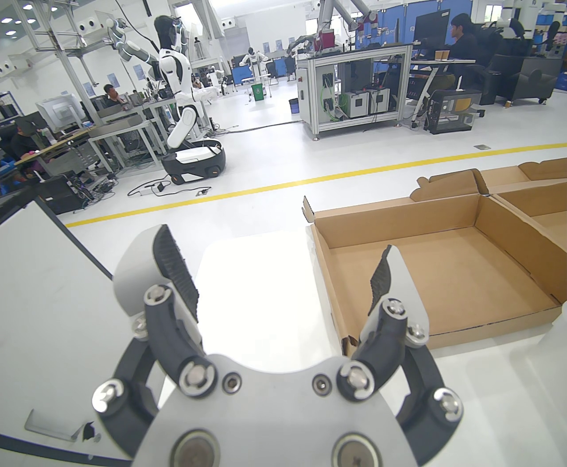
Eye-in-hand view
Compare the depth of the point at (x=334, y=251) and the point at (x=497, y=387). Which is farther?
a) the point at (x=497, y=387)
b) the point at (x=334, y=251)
b) the point at (x=334, y=251)

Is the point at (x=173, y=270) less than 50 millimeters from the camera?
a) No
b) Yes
a) No

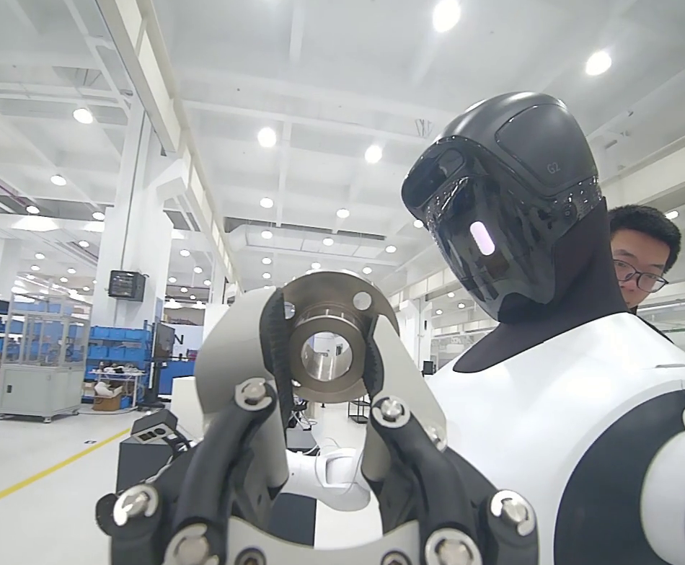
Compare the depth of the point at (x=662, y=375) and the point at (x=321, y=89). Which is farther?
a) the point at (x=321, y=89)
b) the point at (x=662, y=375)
a) the point at (x=321, y=89)

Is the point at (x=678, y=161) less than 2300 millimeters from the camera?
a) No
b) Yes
a) No

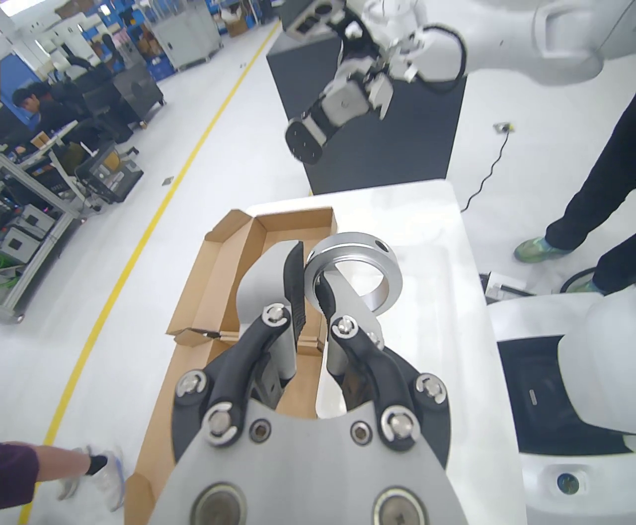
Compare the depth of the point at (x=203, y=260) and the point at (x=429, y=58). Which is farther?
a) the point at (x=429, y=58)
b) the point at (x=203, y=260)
b) the point at (x=203, y=260)

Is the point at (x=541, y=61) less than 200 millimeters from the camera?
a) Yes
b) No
b) No

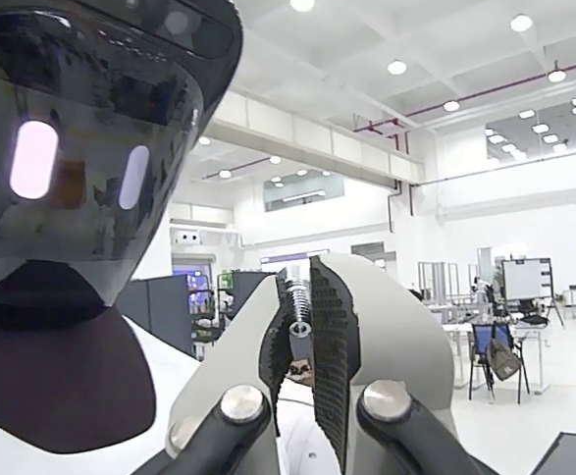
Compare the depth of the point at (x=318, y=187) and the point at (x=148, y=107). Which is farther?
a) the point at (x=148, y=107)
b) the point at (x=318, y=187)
b) the point at (x=318, y=187)

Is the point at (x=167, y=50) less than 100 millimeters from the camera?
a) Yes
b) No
b) No

